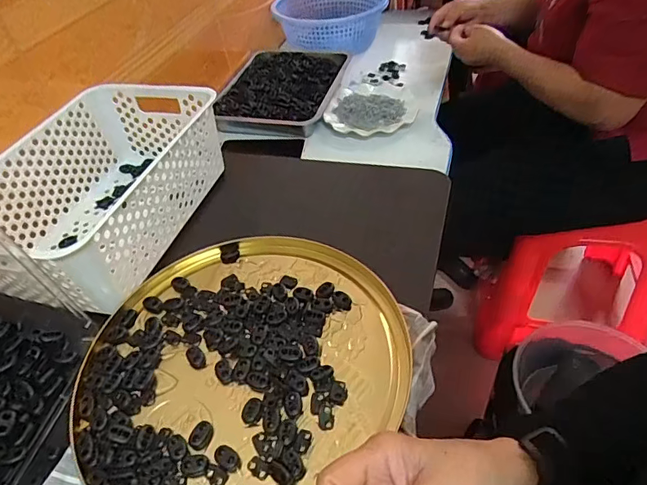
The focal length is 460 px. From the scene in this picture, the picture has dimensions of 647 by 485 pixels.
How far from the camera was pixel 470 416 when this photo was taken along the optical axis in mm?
1138

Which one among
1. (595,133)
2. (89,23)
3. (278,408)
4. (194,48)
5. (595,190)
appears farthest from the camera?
(194,48)

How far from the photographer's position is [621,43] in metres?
0.63

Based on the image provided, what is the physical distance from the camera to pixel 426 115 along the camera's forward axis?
896 mm

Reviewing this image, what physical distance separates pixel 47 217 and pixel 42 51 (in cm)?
21.1

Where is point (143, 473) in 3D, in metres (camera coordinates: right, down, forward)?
(-0.141, 0.181, 0.361)

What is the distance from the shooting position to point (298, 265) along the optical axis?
50.4 centimetres

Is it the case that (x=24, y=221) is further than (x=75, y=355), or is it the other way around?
(x=24, y=221)

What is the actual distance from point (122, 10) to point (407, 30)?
2.534 ft

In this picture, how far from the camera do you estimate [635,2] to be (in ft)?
2.06

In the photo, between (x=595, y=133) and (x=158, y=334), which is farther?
(x=595, y=133)

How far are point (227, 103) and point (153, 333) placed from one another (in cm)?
60.8

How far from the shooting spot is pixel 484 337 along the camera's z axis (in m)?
1.20

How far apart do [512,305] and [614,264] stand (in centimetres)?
53.2

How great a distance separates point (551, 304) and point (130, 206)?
1.34 m

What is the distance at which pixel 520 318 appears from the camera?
111.2cm

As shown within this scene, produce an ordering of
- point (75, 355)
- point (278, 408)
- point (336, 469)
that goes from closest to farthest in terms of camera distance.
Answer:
point (336, 469)
point (278, 408)
point (75, 355)

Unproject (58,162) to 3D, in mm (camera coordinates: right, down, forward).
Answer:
(-348, -105, 606)

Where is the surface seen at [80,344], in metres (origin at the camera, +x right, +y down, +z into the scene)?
(-0.239, 0.100, 0.455)

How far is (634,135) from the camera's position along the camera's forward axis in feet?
2.36

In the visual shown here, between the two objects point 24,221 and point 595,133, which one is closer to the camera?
point 24,221

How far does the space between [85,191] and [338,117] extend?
47.8 centimetres

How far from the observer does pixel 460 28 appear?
84.3cm
